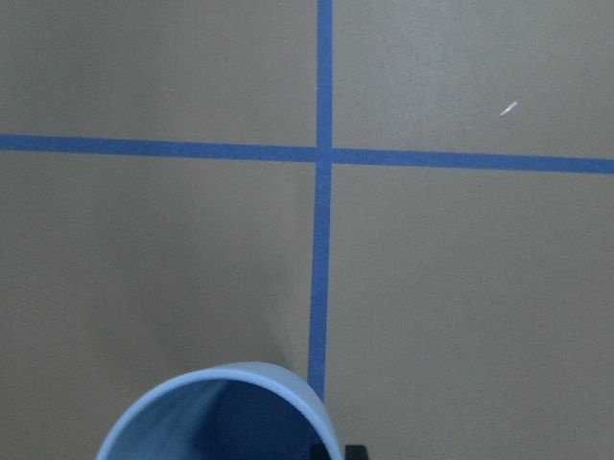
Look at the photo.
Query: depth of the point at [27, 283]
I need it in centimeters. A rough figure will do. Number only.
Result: 26
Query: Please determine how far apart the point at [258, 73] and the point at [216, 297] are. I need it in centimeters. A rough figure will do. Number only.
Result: 14
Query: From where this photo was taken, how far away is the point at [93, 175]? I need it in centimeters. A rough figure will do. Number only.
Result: 27
